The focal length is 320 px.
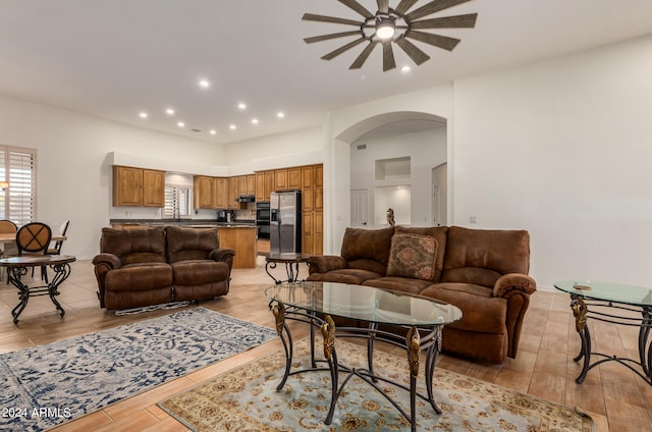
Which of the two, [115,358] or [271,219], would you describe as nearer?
[115,358]

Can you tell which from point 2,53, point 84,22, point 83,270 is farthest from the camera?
point 83,270

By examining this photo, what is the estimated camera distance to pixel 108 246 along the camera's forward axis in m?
3.96

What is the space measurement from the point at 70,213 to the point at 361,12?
7645mm

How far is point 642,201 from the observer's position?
13.6 feet

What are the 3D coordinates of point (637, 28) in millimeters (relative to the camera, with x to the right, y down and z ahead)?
(3838, -2318, 3943)

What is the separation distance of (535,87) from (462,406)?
4.82 m

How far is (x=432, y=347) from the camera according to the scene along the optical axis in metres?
1.86

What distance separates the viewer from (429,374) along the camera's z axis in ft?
6.12

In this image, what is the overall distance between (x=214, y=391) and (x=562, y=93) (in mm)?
5660

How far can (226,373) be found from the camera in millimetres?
2281

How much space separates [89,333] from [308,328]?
207cm

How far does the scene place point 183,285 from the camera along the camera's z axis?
3930 mm

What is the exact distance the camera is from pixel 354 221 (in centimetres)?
1003

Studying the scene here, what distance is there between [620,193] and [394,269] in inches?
135

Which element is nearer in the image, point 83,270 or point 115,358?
point 115,358

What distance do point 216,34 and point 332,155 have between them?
347 cm

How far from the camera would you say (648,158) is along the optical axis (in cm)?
412

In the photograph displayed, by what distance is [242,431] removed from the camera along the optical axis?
167cm

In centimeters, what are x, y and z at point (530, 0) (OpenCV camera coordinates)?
(216, -228, 338)

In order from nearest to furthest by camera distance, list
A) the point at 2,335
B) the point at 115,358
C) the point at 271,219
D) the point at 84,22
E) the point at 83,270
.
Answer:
the point at 115,358 < the point at 2,335 < the point at 84,22 < the point at 83,270 < the point at 271,219

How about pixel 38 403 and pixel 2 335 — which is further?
pixel 2 335

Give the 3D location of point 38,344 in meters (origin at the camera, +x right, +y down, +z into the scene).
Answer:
(-2.47, 1.11, 2.74)
